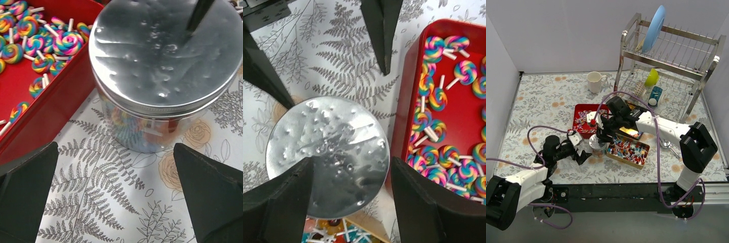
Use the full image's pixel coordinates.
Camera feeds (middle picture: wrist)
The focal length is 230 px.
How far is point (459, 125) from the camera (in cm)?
26.1
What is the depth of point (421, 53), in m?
0.206
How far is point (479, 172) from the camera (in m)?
0.254
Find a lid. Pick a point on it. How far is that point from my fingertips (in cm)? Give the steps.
Where the fingertips would meet: pixel (351, 162), depth: about 14.9 cm
Lid: pixel (327, 160), depth: about 15.4 cm
Forward = object depth - fingertip depth = 15.4 - 14.9 = 0.5 cm
Right of the fingertips: about -1.6 cm
Down from the fingertips: about -0.1 cm
Straight-line distance = sqrt(forward^2 + right^2 + down^2) = sqrt(0.5^2 + (-1.6)^2 + (-0.1)^2) = 1.7 cm
